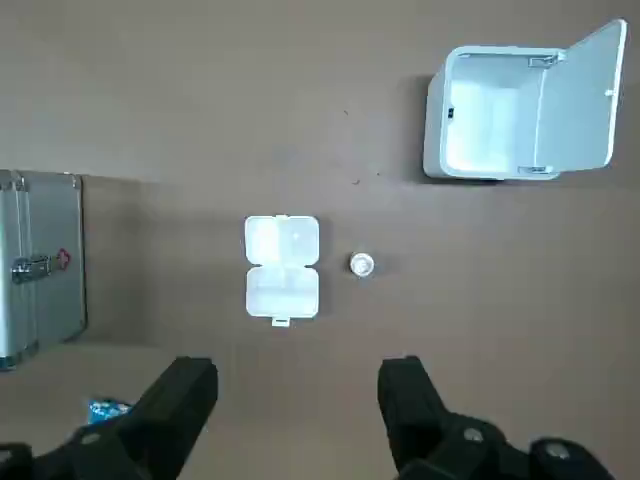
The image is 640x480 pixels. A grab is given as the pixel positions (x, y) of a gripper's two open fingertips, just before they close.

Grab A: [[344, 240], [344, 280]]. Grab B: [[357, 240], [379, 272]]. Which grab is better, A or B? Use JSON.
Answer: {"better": "B", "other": "slips"}

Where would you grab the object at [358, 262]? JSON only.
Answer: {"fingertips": [[345, 266], [377, 255]]}

